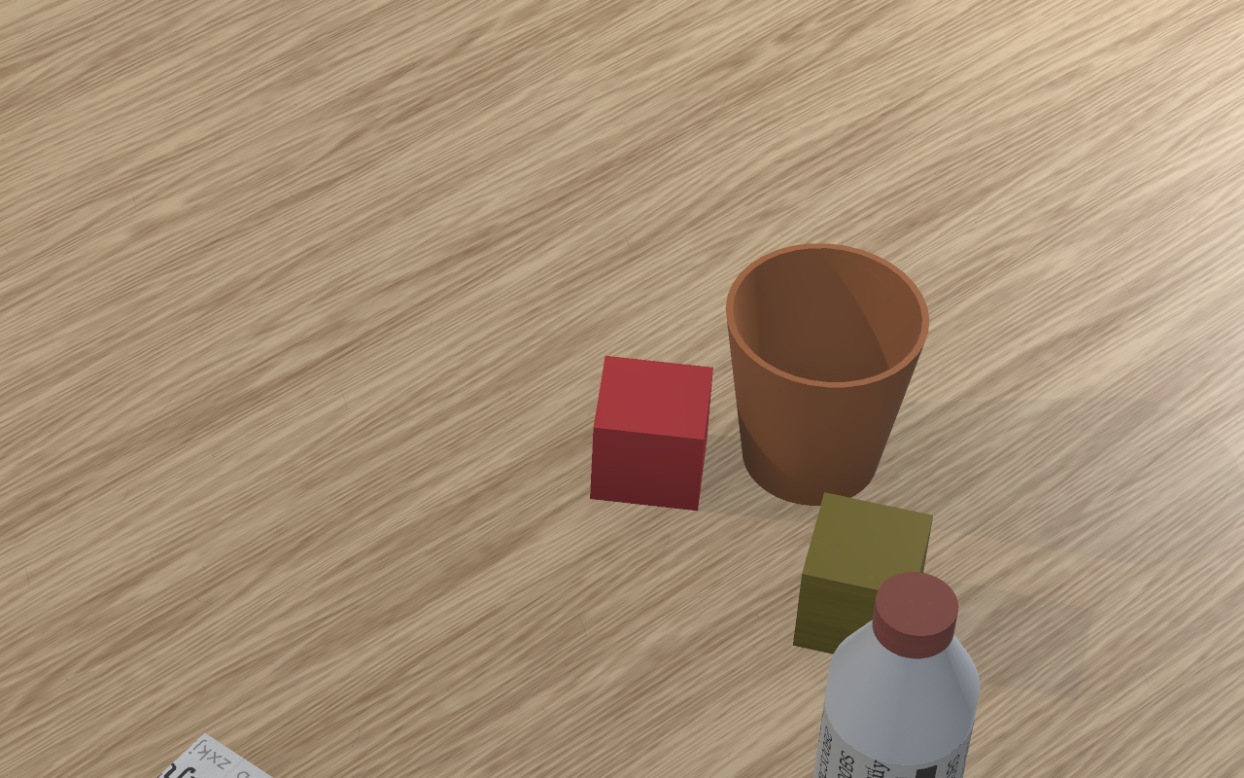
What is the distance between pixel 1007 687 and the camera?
4.149ft

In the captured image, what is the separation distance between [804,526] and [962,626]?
0.275 ft

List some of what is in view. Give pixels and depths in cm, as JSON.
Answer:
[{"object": "bottle", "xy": [900, 689], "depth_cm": 111.1}, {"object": "cup", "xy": [826, 339], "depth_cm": 134.4}]

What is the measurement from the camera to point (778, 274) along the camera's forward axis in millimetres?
1317

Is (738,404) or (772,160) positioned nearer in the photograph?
(738,404)

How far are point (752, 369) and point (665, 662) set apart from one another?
12.7 centimetres

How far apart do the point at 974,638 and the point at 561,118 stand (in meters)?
0.367

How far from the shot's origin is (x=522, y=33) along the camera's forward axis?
1542 millimetres

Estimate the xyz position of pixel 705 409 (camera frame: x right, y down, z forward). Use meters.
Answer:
(0.035, 0.009, 1.304)

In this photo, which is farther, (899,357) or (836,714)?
(899,357)

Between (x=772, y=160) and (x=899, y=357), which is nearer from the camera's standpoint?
(x=899, y=357)

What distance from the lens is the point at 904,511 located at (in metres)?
1.268

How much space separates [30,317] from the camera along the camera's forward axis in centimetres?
139.0

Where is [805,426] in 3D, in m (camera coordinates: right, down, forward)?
(0.077, 0.016, 1.282)

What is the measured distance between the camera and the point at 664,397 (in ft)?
4.291

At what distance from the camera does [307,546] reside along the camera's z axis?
51.27 inches

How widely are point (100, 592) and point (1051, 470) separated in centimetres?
41.6

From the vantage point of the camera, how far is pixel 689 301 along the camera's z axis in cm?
141.4
